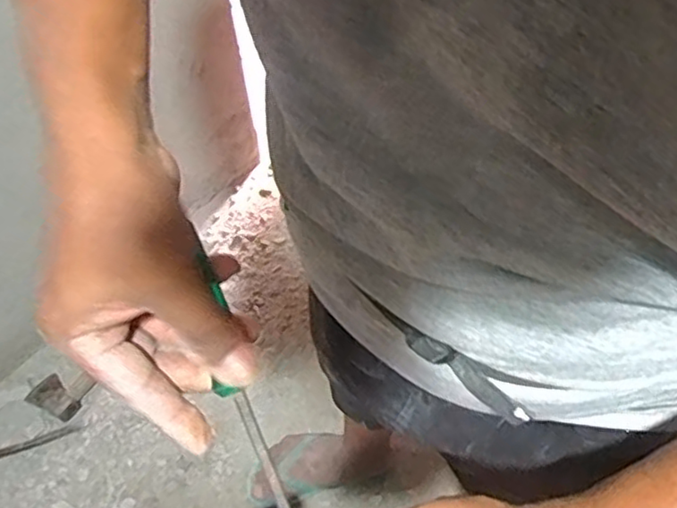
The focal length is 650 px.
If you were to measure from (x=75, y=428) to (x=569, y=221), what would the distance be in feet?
4.04

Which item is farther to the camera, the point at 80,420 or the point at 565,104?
the point at 80,420

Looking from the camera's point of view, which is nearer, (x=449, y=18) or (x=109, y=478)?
(x=449, y=18)

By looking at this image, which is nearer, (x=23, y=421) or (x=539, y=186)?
(x=539, y=186)

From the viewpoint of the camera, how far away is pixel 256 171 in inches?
64.51

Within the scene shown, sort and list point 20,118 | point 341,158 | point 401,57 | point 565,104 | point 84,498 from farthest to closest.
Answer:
point 84,498
point 20,118
point 341,158
point 401,57
point 565,104

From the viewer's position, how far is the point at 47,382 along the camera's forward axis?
1.30 meters

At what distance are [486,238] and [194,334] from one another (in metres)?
0.14

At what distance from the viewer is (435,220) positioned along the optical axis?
227mm

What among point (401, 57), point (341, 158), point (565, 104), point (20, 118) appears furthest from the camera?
point (20, 118)

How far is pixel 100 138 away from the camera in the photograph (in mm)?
281

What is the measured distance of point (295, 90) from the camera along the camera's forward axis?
0.25 m

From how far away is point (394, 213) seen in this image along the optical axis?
0.23 metres

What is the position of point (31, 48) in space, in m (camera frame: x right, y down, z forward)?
(-0.135, -0.090, 0.289)

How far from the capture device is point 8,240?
1.16 m

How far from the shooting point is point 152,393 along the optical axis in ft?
1.02

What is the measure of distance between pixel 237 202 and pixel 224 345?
4.309 feet

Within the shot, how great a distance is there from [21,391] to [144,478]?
322mm

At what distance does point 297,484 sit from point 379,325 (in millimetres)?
887

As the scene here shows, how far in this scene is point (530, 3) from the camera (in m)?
0.16

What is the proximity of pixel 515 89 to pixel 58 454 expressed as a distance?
125.8 cm

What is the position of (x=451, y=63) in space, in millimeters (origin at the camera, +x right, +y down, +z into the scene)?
(34, -57, 191)

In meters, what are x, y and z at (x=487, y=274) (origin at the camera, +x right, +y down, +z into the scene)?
(0.054, 0.007, 0.229)
